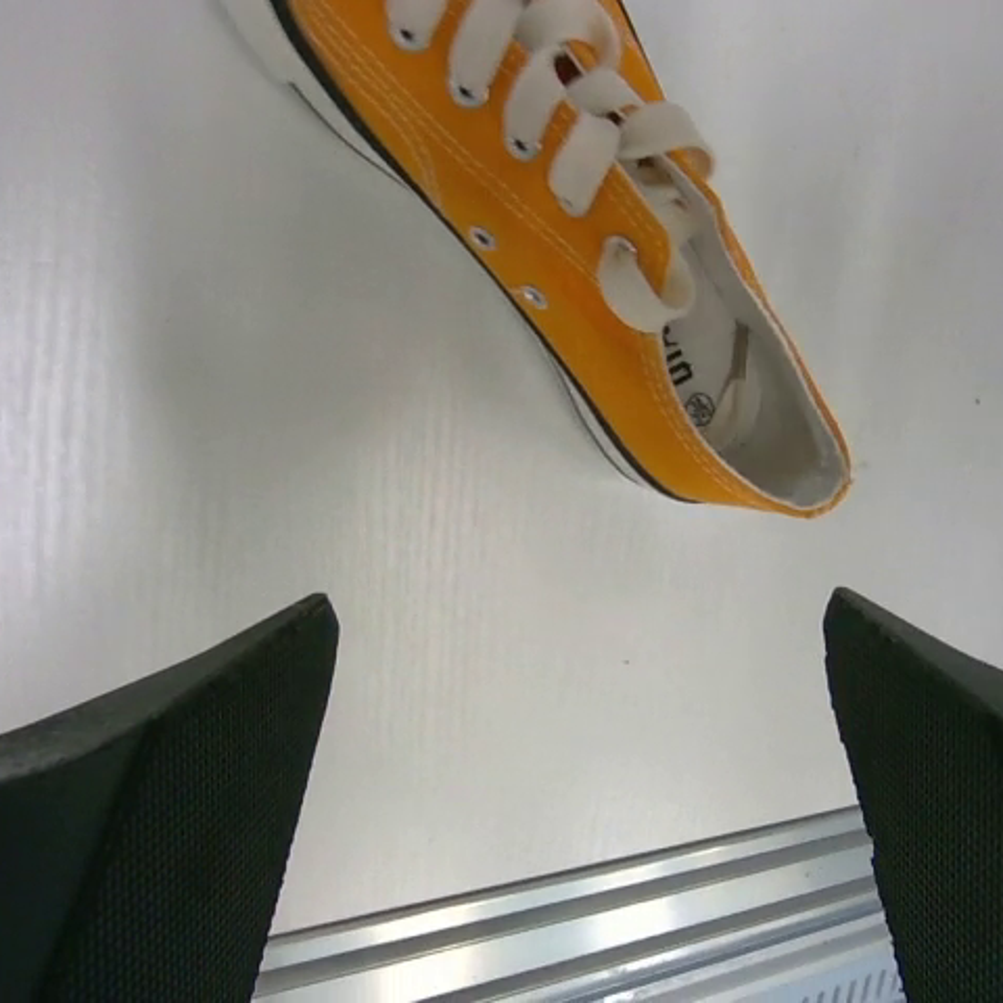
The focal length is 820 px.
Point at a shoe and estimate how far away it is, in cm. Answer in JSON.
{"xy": [521, 113], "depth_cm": 18.6}
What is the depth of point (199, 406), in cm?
22.4
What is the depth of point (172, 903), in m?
0.091
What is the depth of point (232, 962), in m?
0.106
